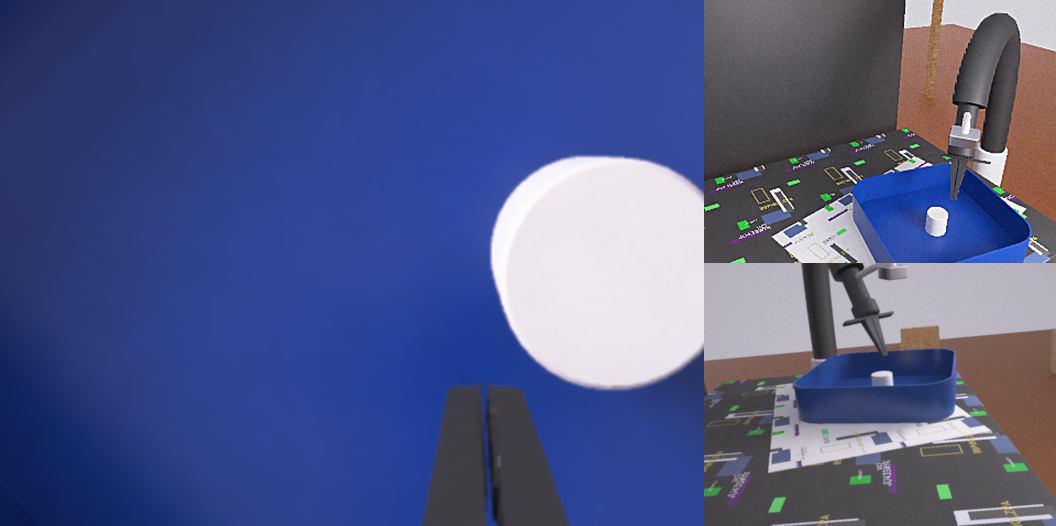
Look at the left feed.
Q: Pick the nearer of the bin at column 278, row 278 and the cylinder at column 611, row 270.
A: cylinder
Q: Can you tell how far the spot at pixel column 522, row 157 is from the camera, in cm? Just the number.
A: 22.7
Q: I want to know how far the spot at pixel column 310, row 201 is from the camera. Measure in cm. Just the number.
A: 23.3
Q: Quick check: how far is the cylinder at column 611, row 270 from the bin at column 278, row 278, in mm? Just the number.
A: 84
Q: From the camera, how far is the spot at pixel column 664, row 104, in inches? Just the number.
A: 8.7
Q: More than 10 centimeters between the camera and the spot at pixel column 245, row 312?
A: yes
